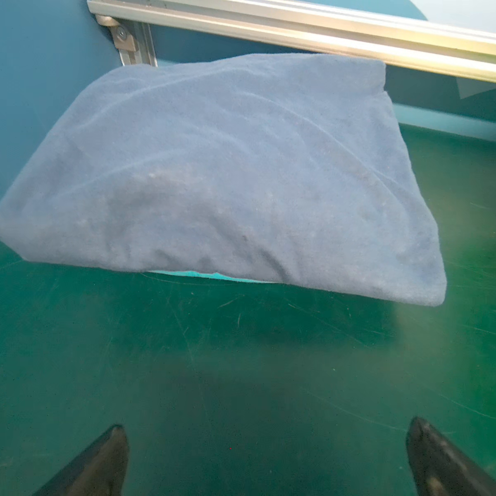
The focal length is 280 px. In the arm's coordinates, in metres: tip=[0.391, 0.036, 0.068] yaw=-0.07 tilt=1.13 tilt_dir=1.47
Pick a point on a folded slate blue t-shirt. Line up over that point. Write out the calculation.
Folded slate blue t-shirt: pixel (218, 172)
Spot straight below the gripper: (257, 437)
Gap right in the picture ≈ -0.025 m
Gap up in the picture ≈ 0.098 m
Picture right, in the arm's axes = (cos(yaw), sin(yaw)) = (cos(-0.07), sin(-0.07)) = (0.998, -0.070)
Picture up, in the arm's axes = (-sin(yaw), cos(yaw)) = (0.070, 0.998)
Move = gap right × picture right + gap up × picture up = -0.025 × (0.998, -0.070) + 0.098 × (0.070, 0.998) = (-0.018, 0.100) m
Target = tip + move = (0.391, 0.036) + (-0.018, 0.100) = (0.373, 0.136) m
Length of the move = √((-0.018)² + 0.100²) = 0.102 m
Lined up before the move (within 0.02 m)? 0.102 ≥ 0.02, so no
